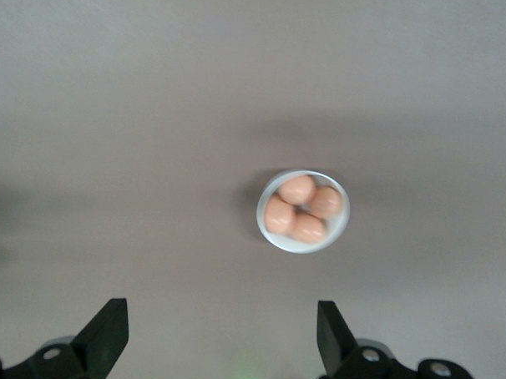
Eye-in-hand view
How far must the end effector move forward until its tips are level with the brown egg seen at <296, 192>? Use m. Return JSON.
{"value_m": 0.257}
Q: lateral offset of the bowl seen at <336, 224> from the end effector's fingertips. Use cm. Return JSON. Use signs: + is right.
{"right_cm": 14.1}
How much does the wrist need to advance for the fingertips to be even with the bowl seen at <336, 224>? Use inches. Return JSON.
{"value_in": 11.4}
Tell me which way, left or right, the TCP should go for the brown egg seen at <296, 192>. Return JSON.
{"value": "right"}
